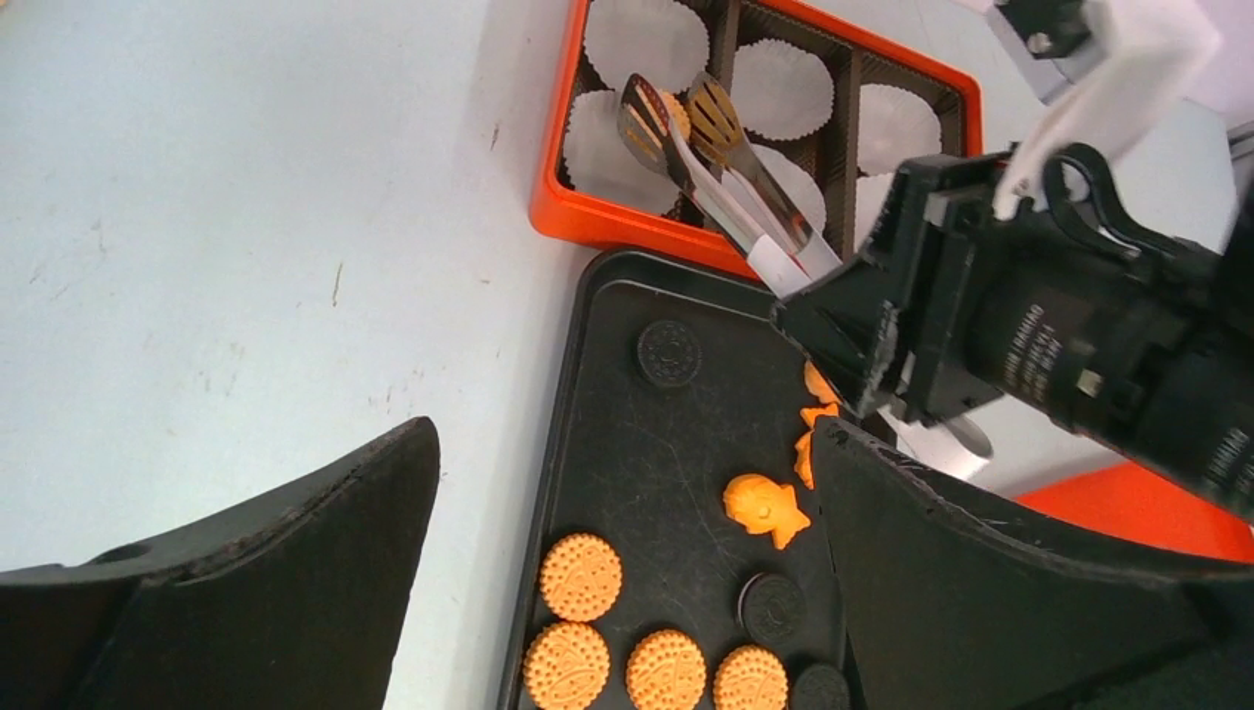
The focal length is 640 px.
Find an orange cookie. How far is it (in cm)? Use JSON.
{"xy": [568, 654], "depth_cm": 35.0}
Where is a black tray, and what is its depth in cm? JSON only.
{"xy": [651, 447], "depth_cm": 40.3}
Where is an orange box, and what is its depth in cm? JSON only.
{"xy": [577, 218], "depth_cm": 37.9}
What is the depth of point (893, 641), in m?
0.10
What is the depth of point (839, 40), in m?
0.47
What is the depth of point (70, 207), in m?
0.33
